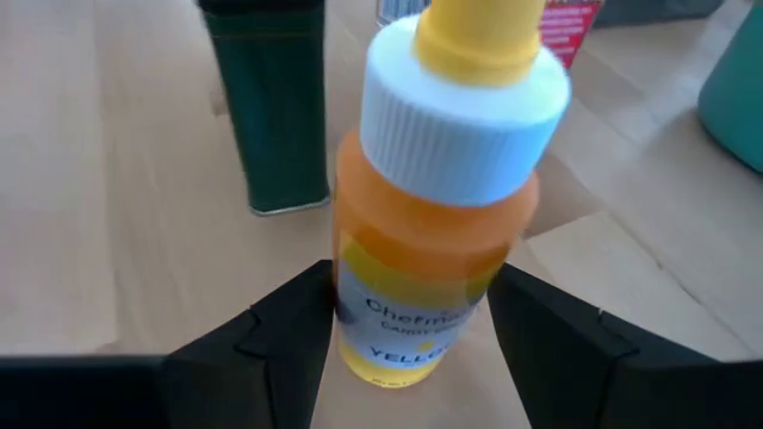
What's the hand-relative offset to the yellow candy-colour bottle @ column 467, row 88, in cm? Use signs: + is right and down and forward. -> [0.1, -5.3, -4.1]
